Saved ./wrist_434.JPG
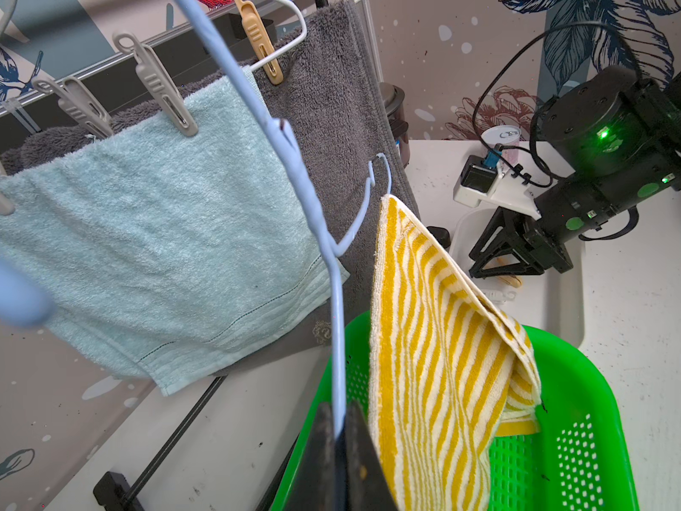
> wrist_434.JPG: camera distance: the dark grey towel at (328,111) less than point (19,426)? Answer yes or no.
yes
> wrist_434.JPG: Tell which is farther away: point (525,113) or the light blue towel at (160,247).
point (525,113)
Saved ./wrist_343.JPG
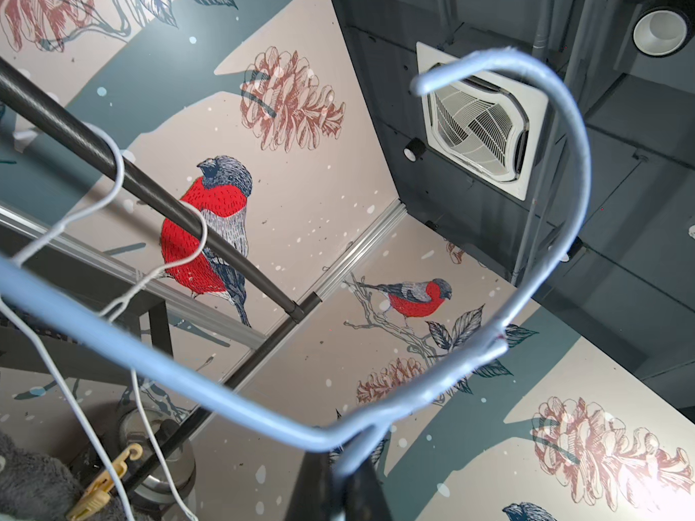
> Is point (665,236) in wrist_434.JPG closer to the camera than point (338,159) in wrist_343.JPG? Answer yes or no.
yes
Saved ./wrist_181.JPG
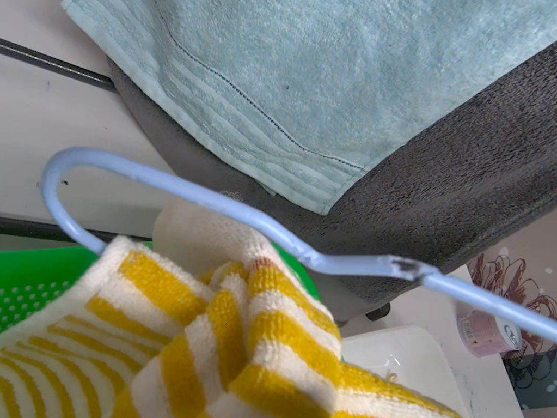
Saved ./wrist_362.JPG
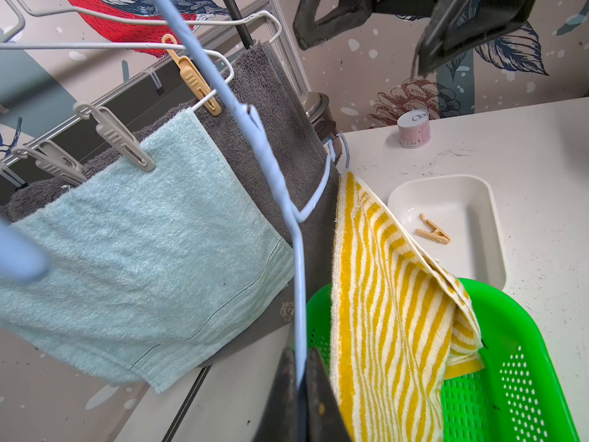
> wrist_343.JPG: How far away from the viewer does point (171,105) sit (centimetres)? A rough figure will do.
about 47 cm
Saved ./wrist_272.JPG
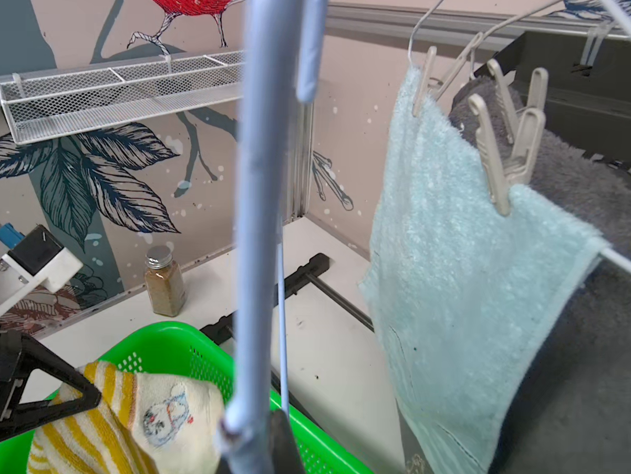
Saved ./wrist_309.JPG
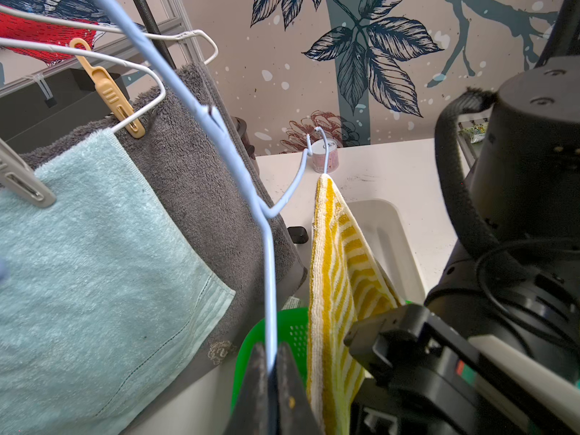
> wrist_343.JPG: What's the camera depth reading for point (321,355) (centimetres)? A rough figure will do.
about 89 cm
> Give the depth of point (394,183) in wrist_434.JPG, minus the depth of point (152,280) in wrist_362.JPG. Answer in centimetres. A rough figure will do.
6 cm
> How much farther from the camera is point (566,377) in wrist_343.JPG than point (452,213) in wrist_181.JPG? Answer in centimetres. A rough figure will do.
35 cm
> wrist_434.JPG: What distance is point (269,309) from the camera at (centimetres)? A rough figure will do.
about 36 cm
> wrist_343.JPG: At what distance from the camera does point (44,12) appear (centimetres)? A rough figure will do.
about 34 cm
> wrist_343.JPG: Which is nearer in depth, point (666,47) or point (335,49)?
point (335,49)
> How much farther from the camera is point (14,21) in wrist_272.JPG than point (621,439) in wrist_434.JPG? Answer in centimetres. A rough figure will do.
17 cm
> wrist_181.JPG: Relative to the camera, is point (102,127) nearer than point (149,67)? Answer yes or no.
no
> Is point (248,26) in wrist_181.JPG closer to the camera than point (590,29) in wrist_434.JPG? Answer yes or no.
yes
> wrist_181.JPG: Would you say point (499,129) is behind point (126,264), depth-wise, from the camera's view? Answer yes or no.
yes
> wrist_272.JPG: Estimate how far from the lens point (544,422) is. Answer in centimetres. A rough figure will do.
about 25 cm
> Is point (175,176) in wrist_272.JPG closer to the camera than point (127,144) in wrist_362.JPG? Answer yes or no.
no
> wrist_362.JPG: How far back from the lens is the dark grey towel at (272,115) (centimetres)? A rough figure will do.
about 29 cm
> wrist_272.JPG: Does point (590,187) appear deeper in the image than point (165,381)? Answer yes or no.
no
